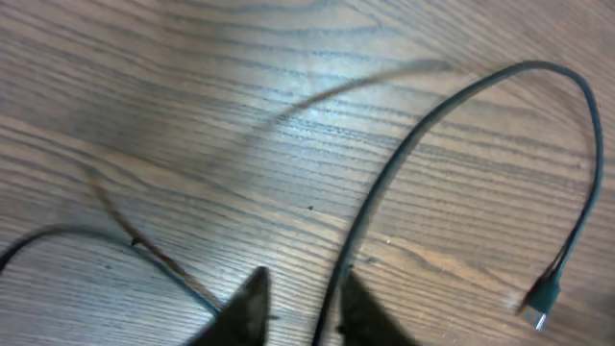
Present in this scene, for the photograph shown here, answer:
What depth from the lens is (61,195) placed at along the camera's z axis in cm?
16.6

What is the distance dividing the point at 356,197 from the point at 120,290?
155mm

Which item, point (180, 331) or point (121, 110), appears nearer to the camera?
point (121, 110)

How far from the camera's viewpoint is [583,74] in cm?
22.2

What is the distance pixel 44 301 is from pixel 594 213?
15.68 inches

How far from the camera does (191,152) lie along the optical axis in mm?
176

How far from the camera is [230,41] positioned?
0.17m

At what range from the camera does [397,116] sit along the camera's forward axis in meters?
0.20

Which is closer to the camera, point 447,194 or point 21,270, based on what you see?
point 21,270

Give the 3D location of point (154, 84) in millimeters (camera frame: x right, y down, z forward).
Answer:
(-82, -48, 164)

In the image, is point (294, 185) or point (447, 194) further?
point (447, 194)

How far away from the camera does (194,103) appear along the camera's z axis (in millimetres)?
171

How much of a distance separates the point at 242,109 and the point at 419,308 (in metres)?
0.20

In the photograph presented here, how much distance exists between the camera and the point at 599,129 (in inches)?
9.33

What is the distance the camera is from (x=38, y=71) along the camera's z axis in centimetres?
15.2

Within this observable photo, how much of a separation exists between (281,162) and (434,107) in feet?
0.35

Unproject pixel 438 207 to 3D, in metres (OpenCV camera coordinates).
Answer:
(0.092, 0.023, 0.220)
